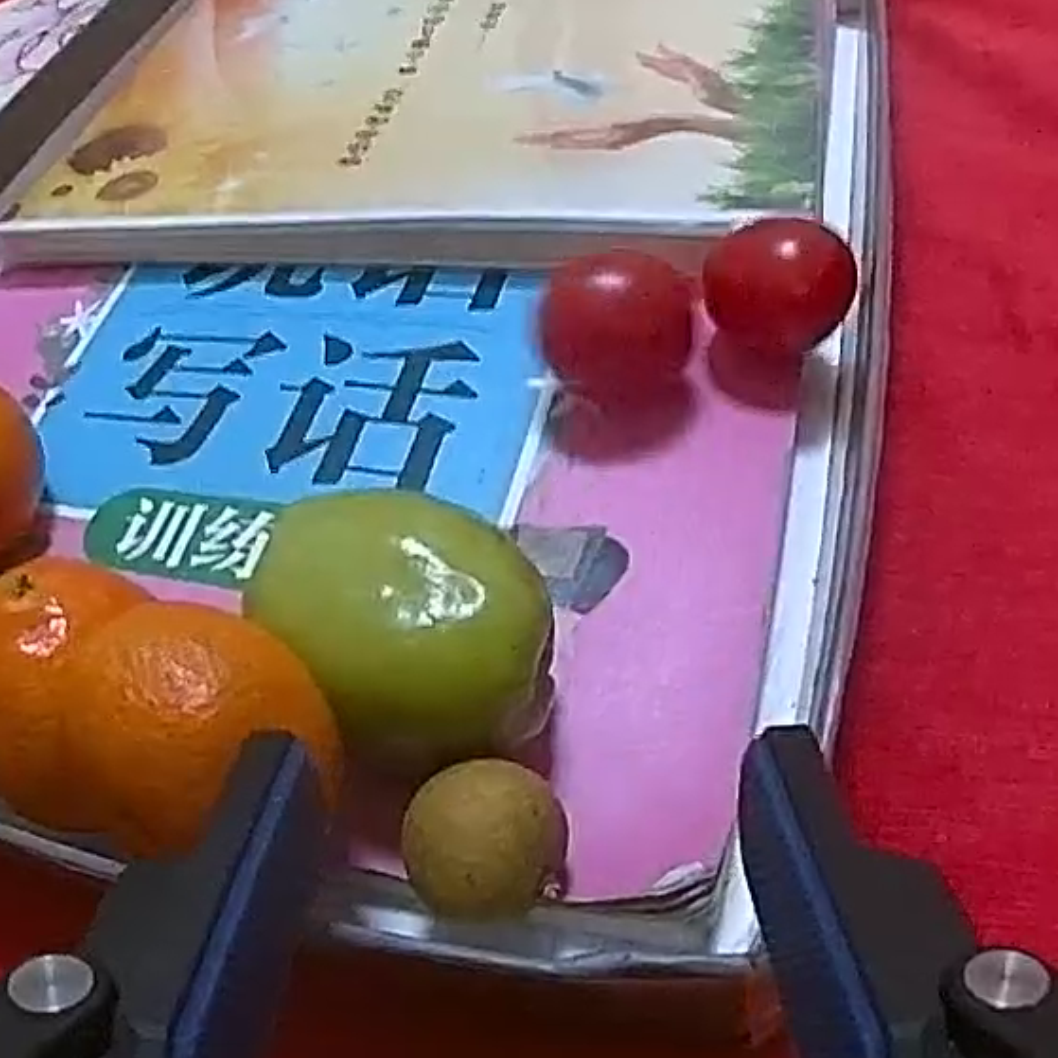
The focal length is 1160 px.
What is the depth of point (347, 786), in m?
0.166
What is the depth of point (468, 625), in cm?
15.1
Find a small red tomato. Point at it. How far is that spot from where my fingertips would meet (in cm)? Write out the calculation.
Where the fingertips would meet: at (547, 777), depth ≈ 12.9 cm
Small red tomato: at (776, 282), depth ≈ 20.7 cm
Forward = object depth - fingertip depth = 20.7 - 12.9 = 7.8 cm
Right of the fingertips ≈ 4.2 cm
Down from the fingertips ≈ -6.8 cm
Straight-line distance = √(forward² + right² + down²) = √(7.8² + 4.2² + (-6.8)²) = 11.2 cm
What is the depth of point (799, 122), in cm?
26.2
